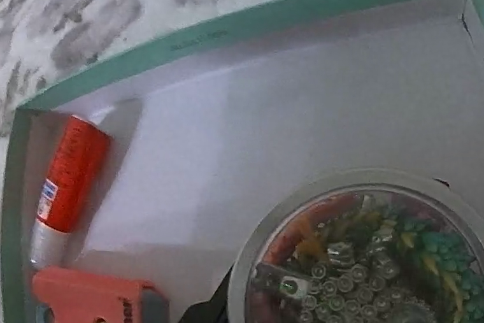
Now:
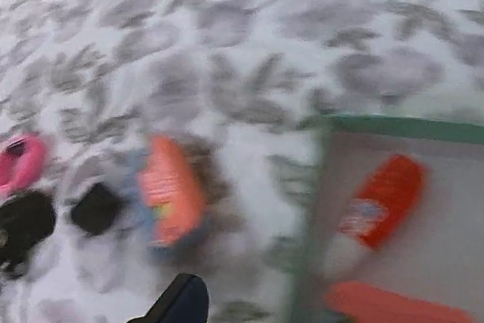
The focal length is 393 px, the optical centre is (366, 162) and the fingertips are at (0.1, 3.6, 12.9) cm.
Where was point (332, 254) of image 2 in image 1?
[37, 244]
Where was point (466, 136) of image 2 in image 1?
[126, 68]
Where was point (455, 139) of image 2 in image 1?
[117, 76]
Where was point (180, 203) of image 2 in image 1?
out of view
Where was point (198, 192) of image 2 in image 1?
out of view
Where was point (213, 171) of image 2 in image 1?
out of view
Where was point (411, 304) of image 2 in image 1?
[85, 281]
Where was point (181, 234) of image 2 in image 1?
out of view
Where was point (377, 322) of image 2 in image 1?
[63, 308]
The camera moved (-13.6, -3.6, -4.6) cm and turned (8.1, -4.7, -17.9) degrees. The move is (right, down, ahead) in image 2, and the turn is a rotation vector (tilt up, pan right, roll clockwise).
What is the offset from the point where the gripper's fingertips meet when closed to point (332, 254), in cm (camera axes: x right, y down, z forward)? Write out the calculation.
In image 1: (37, 244)
Lens distortion: too large to triangulate
Estimated depth ≈ 19.5 cm
Right of the camera = (x - centre x) · depth / focal length = (332 - 366) · 19.5 / 393 = -1.7 cm
Down from the camera = (y - centre y) · depth / focal length = (254 - 162) · 19.5 / 393 = 4.6 cm
Offset = (right, down, depth) - fingertips = (-1.7, 4.6, 19.5) - (0.1, 3.6, 12.9) = (-1.8, 1.0, 6.6) cm
Between the fingers? no
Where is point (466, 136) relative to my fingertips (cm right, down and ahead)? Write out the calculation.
In image 1: (126, 68)
Lens distortion: too large to triangulate
Estimated depth ≈ 21.0 cm
Right of the camera = (x - centre x) · depth / focal length = (466 - 366) · 21.0 / 393 = 5.3 cm
Down from the camera = (y - centre y) · depth / focal length = (136 - 162) · 21.0 / 393 = -1.4 cm
Offset = (right, down, depth) - fingertips = (5.3, -1.4, 21.0) - (0.1, 3.6, 12.9) = (5.2, -5.0, 8.1) cm
Between the fingers? no
